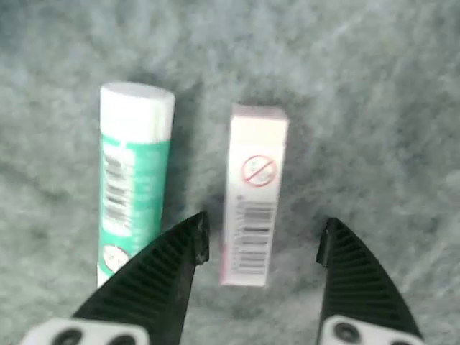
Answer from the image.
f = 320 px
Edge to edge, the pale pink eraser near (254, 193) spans 16 millimeters.
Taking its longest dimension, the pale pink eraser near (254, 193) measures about 60 millimeters.
